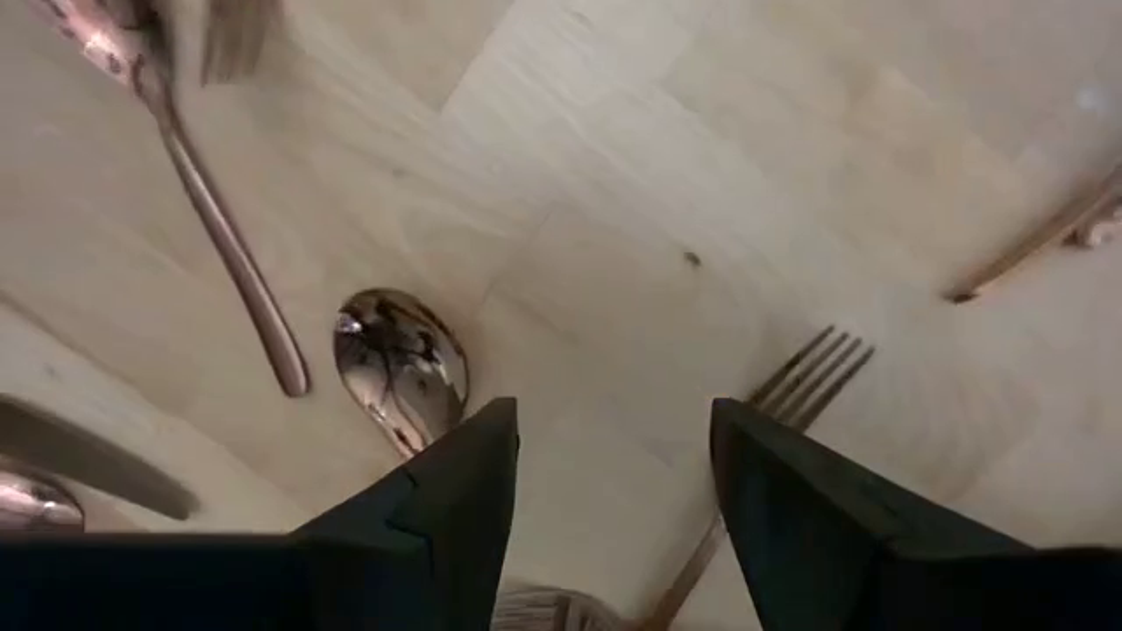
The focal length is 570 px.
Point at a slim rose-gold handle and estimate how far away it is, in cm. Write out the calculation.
Location: (277, 340)
Edges: (167, 116), (302, 393)
Apparent size = sqrt((302 - 167)^2 + (393 - 116)^2) = 308 px
Physical size ≈ 10.0 cm
Distance = focal length * physical size / apparent size = 570 * 10.0 / 308 = 18.5 cm
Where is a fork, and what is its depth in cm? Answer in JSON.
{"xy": [796, 393], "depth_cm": 18.7}
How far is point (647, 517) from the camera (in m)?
0.198
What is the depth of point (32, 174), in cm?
18.7
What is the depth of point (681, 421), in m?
0.192
